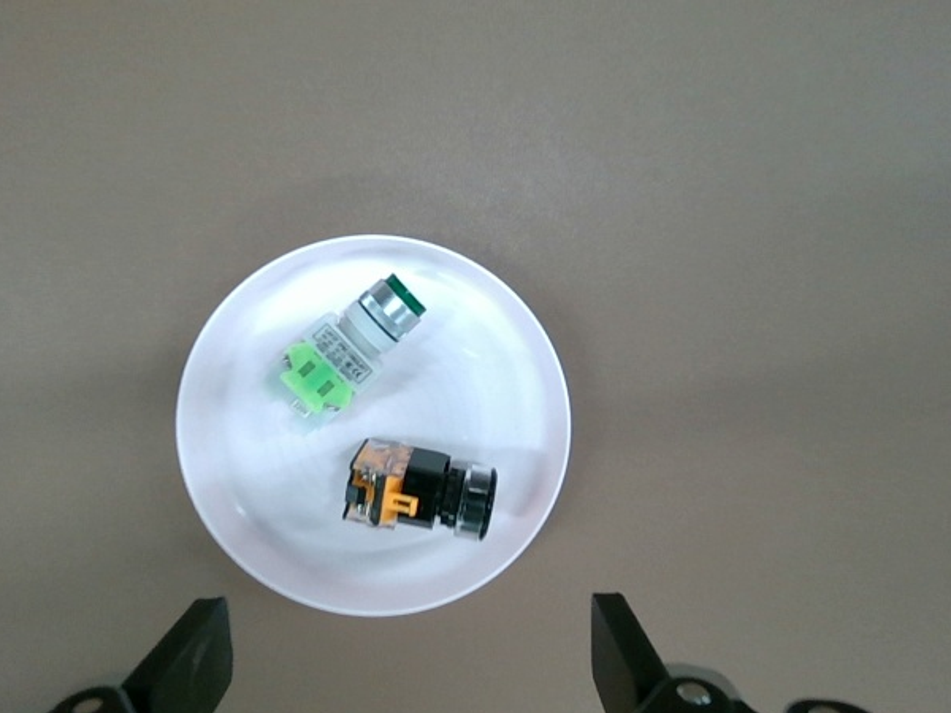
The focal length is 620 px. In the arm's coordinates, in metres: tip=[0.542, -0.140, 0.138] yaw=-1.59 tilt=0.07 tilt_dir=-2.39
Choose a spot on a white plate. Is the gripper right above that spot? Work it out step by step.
White plate: at (473, 387)
Where the gripper would land: (411, 473)
Offset right in the picture ~ 0.031 m
Offset up in the picture ~ 0.034 m
Picture right, in the arm's axes = (cos(yaw), sin(yaw)) = (cos(-1.59), sin(-1.59)) = (-0.019, -1.000)
Picture up, in the arm's axes = (-sin(yaw), cos(yaw)) = (1.000, -0.019)
Move = offset right * picture right + offset up * picture up = 0.031 * (-0.019, -1.000) + 0.034 * (1.000, -0.019) = (0.033, -0.032) m
New position = tip + move = (0.542, -0.140) + (0.033, -0.032) = (0.575, -0.172) m
Length of the move = sqrt(0.033**2 + (-0.032)**2) = 0.046 m
Lined up (within 0.02 m)? 0.046 >= 0.02, so no
